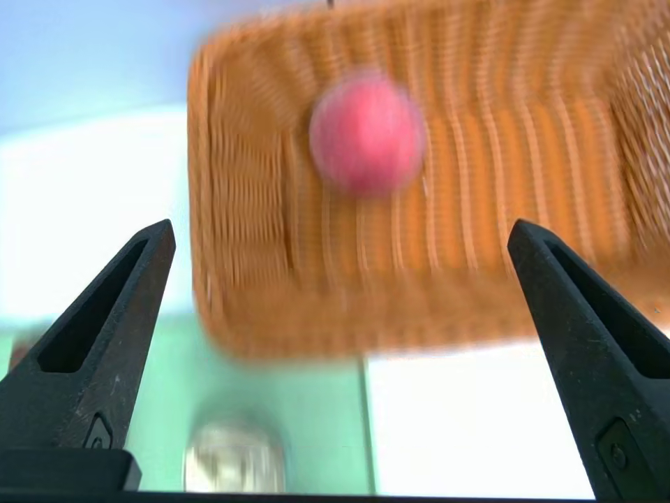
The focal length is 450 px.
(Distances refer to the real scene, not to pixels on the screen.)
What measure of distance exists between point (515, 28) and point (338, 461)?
0.293 meters

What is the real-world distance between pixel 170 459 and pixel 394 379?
0.169m

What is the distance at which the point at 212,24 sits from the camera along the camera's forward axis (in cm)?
27.7

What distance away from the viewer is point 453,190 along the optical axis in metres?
0.311

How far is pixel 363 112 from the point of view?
0.802 ft

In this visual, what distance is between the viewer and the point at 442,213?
310 mm

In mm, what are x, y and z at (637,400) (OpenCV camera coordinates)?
(47, 23, 73)

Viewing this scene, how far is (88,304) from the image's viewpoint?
0.278 feet

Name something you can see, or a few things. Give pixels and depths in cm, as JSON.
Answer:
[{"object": "red-pink fruit", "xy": [368, 135], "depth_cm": 24.9}]

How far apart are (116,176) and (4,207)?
0.105 m

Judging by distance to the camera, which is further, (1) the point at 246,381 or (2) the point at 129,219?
(2) the point at 129,219

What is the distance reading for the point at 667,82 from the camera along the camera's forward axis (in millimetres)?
268

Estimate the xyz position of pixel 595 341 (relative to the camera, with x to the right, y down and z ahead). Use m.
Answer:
(0.046, 0.016, 0.084)

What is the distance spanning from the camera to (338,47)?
277 millimetres

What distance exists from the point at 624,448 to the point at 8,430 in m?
0.095

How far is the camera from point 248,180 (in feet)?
0.957

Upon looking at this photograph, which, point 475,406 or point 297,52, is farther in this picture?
point 475,406

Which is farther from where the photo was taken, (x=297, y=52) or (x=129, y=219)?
(x=129, y=219)
